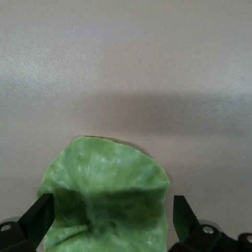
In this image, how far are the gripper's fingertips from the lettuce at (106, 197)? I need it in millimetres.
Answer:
The Euclidean distance from the gripper fingertips to the lettuce at (106, 197) is 25 millimetres.
